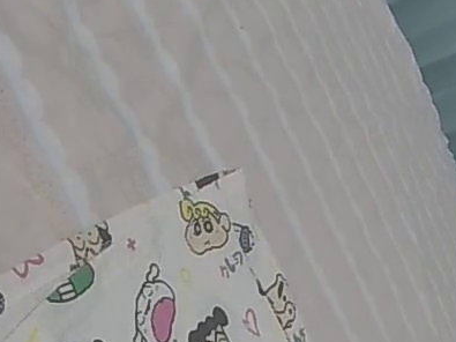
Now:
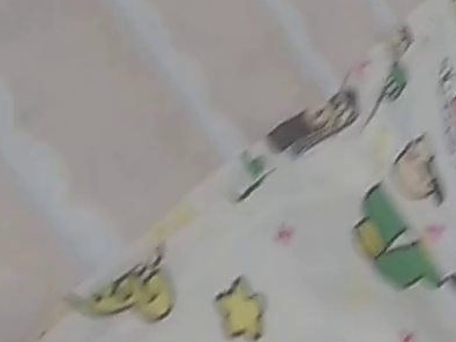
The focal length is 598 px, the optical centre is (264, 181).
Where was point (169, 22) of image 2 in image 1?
out of view
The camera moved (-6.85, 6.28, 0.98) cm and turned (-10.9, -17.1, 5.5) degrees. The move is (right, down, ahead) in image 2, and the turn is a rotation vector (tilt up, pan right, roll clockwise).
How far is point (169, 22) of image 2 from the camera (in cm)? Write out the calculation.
Same point in image 1: out of view, so can't triangulate
Depth by eye ≈ 23.5 cm
